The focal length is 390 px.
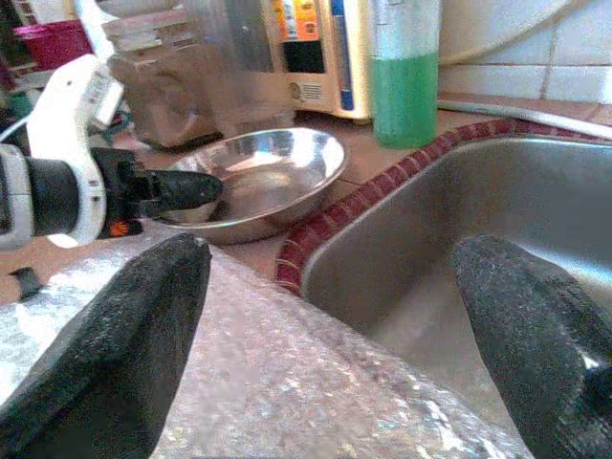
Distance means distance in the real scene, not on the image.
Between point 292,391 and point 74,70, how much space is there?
236 millimetres

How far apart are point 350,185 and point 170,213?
0.470 ft

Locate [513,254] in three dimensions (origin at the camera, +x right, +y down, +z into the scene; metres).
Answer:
(0.045, 0.007, 0.083)

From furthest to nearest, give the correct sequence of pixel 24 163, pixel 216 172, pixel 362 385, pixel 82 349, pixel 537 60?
pixel 537 60
pixel 216 172
pixel 24 163
pixel 362 385
pixel 82 349

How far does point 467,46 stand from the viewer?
1.475 ft

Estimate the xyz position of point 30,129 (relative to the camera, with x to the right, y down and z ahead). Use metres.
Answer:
(-0.177, -0.061, 0.245)

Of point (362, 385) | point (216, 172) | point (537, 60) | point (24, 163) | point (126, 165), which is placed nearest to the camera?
point (362, 385)

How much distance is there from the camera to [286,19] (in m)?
0.398

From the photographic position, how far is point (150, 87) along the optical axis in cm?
40.7

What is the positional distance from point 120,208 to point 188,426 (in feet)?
0.499

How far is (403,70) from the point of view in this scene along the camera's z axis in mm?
326

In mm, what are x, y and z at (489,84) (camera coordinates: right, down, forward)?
(219, -167, 454)

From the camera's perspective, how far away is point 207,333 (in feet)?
0.572

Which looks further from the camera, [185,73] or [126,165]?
[185,73]

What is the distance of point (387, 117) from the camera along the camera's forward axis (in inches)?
13.99

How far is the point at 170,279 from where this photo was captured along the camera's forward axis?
0.075 metres

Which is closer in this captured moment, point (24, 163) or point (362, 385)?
point (362, 385)

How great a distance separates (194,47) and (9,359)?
34.2 centimetres

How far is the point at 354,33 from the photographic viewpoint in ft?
1.144

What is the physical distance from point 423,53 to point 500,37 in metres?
0.166

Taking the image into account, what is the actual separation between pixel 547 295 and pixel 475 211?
36.2cm

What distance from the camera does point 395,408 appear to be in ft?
0.420

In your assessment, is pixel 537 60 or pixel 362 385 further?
pixel 537 60
